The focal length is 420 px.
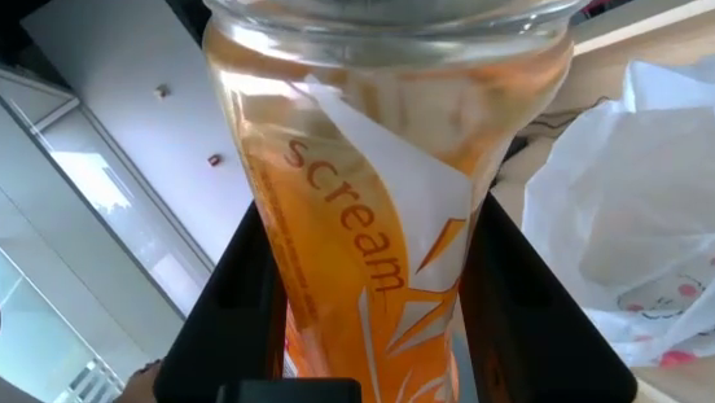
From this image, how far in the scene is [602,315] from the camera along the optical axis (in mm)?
408

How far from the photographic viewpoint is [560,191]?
0.483 m

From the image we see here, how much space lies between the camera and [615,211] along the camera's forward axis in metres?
0.463

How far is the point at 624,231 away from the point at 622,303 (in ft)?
0.278

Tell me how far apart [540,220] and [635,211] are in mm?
90

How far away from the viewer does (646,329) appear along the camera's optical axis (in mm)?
362

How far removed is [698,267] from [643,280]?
0.044 metres

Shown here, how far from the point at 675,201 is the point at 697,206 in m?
0.019

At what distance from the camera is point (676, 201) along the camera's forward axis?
0.415 metres

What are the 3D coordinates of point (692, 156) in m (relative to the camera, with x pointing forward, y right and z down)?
(0.404, 0.310, -0.042)

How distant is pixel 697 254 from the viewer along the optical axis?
39.0 cm

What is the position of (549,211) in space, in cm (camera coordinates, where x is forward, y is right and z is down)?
(48.3, 21.4, 1.2)

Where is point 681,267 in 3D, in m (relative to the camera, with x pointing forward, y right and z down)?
(0.394, 0.292, 0.060)

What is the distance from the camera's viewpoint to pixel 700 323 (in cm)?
28.7

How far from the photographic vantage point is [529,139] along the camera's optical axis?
0.968 m

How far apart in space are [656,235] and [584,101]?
0.556 metres

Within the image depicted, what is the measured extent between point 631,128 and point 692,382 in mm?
235

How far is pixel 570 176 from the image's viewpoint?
0.481 meters
